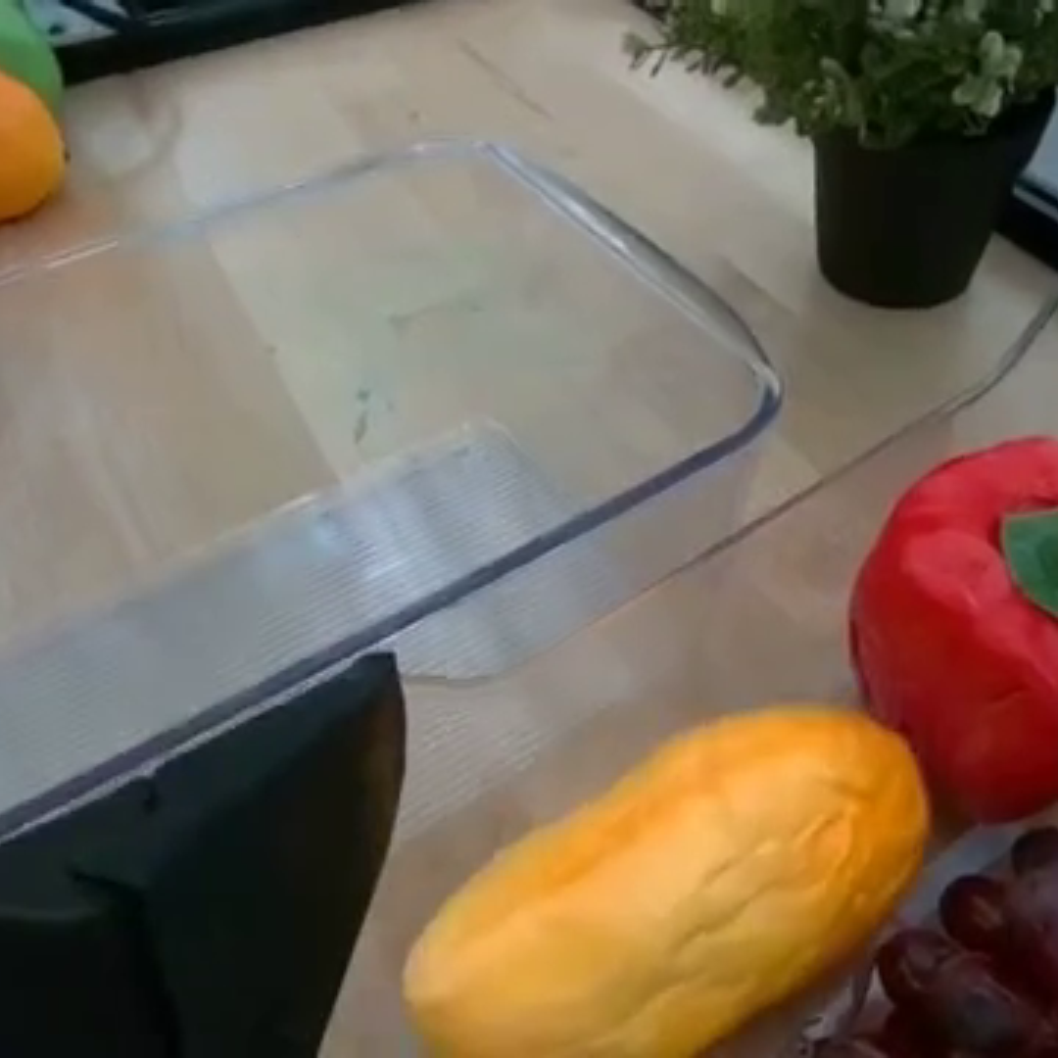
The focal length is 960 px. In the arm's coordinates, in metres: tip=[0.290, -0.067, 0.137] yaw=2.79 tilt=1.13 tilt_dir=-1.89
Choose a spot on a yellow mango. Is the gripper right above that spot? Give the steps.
Yellow mango: at (680, 877)
Going straight down, the gripper lands at: (724, 972)
Gap right in the image ~ -0.007 m
Gap up in the image ~ 0.014 m
Image right, in the arm's axes = (cos(yaw), sin(yaw)) = (cos(2.79), sin(2.79)) = (-0.939, 0.344)
Image up, in the arm's axes = (-sin(yaw), cos(yaw)) = (-0.344, -0.939)
Move = gap right * image right + gap up * image up = -0.007 * (-0.939, 0.344) + 0.014 * (-0.344, -0.939) = (0.002, -0.016) m
New position = tip + move = (0.290, -0.067) + (0.002, -0.016) = (0.292, -0.083) m
Distance to move = sqrt(0.002**2 + (-0.016)**2) = 0.016 m
Lined up (within 0.02 m)? 0.016 < 0.02, so yes
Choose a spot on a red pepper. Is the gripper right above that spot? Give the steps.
Red pepper: at (1033, 615)
Going straight down, the gripper lands at: (724, 972)
Gap right in the image ~ 0.065 m
Gap up in the image ~ 0.059 m
Image right, in the arm's axes = (cos(yaw), sin(yaw)) = (cos(2.79), sin(2.79)) = (-0.939, 0.344)
Image up, in the arm's axes = (-sin(yaw), cos(yaw)) = (-0.344, -0.939)
Move = gap right * image right + gap up * image up = 0.065 * (-0.939, 0.344) + 0.059 * (-0.344, -0.939) = (-0.081, -0.033) m
New position = tip + move = (0.290, -0.067) + (-0.081, -0.033) = (0.209, -0.100) m
Distance to move = sqrt((-0.081)**2 + (-0.033)**2) = 0.087 m
Lined up (within 0.02 m)? 0.087 >= 0.02, so no
